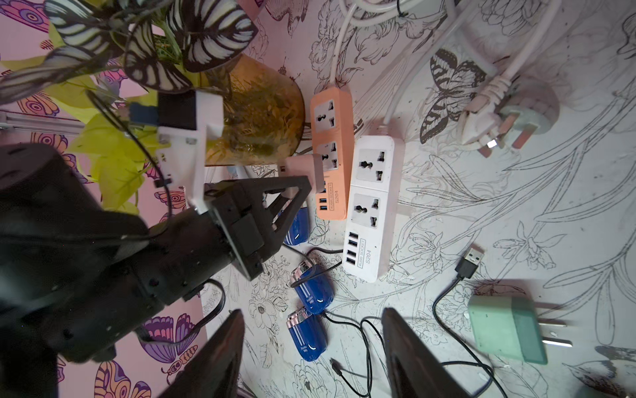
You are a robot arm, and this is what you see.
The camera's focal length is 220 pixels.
Operator: Quick one: depth of the white power strip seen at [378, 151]? Report lengths in centimetres. No need to be exact.
Robot: 25 centimetres
Operator: How far do I shift left or right to line up with the white power strip? Report lengths in centimetres. No need to be exact.
Robot: 7 centimetres to the right
Operator: Using the camera on the wrist, should the hand be nudged up or down to point right at the white power strip?
Robot: up
